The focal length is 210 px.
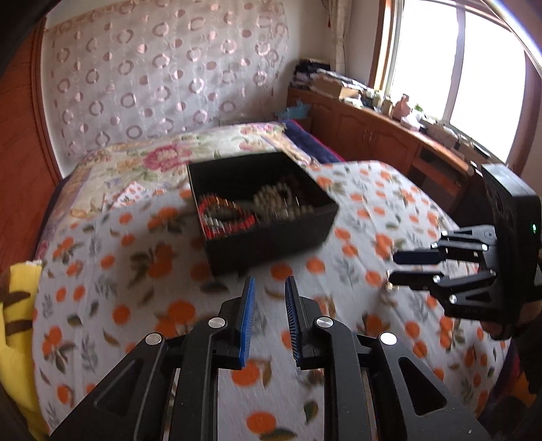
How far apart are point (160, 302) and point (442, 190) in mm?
1689

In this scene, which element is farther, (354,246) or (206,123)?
(206,123)

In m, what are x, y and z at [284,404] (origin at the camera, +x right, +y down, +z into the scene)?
(0.010, 0.129, 0.115)

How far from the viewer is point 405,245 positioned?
0.792 ft

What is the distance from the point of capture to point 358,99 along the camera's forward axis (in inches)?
56.09

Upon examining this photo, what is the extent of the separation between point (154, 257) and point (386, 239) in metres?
0.28

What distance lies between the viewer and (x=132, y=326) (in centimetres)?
14.1

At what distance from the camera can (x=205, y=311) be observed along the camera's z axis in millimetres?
164

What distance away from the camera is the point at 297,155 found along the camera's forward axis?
1017 millimetres

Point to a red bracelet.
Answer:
[225, 217]

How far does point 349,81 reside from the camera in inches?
51.67

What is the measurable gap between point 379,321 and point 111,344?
25.0 centimetres

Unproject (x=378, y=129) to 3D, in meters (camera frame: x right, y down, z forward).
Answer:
(0.758, -0.710, 1.200)

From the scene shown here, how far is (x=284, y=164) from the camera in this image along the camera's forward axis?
0.26m

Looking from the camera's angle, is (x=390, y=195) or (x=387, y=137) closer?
(x=390, y=195)

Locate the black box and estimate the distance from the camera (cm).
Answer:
(263,207), 23.6 cm

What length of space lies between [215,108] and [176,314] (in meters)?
2.06

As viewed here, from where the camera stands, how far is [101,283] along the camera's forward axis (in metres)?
0.16

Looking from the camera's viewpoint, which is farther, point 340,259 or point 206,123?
point 206,123
